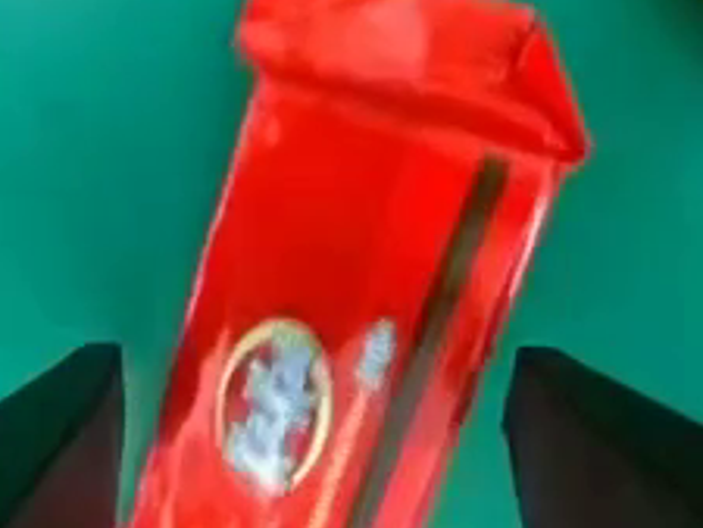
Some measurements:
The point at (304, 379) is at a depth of 110 millimeters.
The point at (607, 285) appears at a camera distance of 120 millimeters.
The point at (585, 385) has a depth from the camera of 97 millimeters.
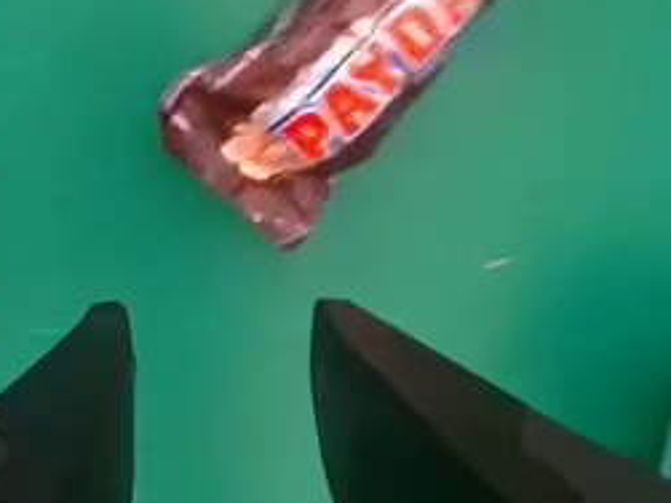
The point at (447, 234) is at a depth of 207 millimeters.
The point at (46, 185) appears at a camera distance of 185 millimeters.
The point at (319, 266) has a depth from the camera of 202 millimeters.
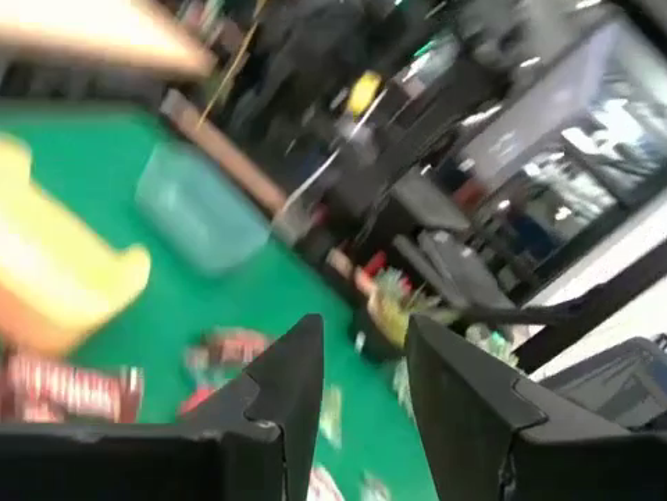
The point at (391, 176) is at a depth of 657 millimeters.
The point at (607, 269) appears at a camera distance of 3043 millimeters.
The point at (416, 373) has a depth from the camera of 93 millimeters.
